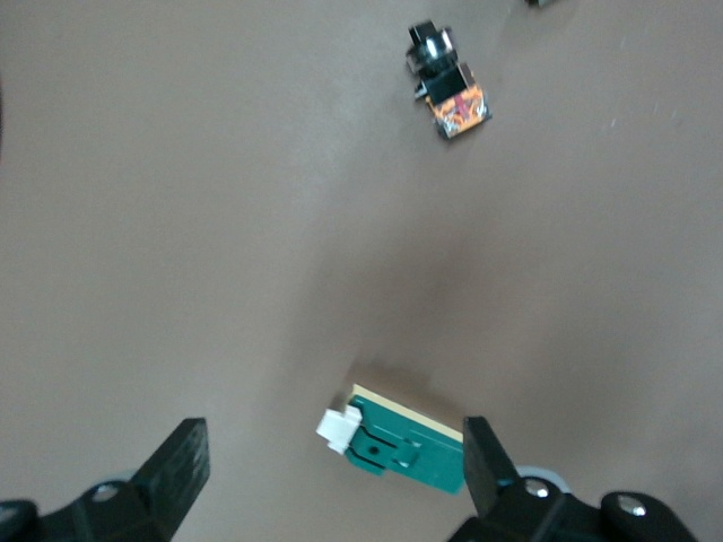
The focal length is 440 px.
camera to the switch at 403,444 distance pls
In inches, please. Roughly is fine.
Approximately 14 inches.
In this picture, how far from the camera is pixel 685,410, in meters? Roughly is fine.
Approximately 0.38 meters.
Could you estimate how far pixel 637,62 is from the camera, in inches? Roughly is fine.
Approximately 12 inches.
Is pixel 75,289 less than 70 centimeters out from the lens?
Yes.
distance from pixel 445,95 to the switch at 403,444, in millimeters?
Approximately 268 millimeters.
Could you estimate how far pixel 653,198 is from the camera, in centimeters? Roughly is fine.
Approximately 33 centimeters.
